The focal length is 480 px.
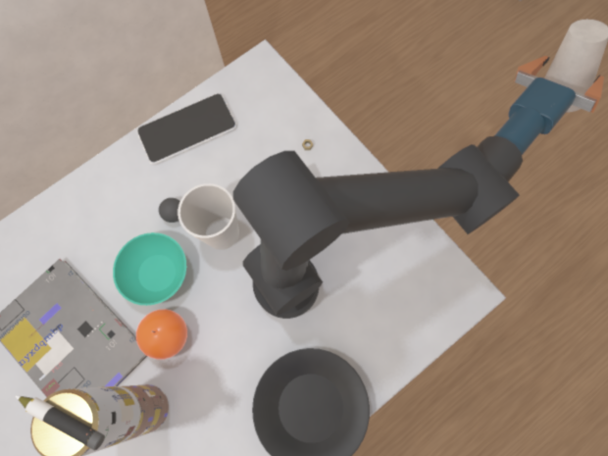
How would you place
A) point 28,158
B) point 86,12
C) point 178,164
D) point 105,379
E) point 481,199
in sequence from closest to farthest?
point 481,199 < point 105,379 < point 178,164 < point 86,12 < point 28,158

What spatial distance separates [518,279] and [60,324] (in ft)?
4.470

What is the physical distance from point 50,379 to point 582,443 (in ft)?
4.786

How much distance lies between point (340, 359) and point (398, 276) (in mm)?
156

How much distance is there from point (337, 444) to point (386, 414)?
870 mm

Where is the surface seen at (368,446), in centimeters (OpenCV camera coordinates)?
(19.2, 65.4, 143.8)

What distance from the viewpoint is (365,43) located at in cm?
184.9

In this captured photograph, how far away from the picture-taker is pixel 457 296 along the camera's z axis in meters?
0.726

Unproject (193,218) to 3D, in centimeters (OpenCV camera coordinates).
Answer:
(-16.2, -1.4, 70.9)

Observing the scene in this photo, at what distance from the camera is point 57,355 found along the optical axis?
70.0cm

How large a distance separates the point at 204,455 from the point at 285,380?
0.152m

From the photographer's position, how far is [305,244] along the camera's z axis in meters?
0.406

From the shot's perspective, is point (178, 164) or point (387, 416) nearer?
point (178, 164)

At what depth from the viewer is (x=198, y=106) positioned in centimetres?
82.4

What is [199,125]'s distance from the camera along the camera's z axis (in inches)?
32.03

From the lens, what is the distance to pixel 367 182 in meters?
0.468

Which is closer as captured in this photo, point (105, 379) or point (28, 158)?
point (105, 379)

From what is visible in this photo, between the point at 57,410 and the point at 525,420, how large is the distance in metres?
1.398

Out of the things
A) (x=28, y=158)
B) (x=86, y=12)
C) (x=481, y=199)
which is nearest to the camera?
(x=481, y=199)

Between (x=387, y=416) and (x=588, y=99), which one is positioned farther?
(x=387, y=416)

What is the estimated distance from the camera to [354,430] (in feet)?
2.172

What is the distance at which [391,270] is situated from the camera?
74.0 centimetres

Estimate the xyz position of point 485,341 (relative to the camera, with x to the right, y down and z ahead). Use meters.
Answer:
(0.572, 0.358, 1.516)
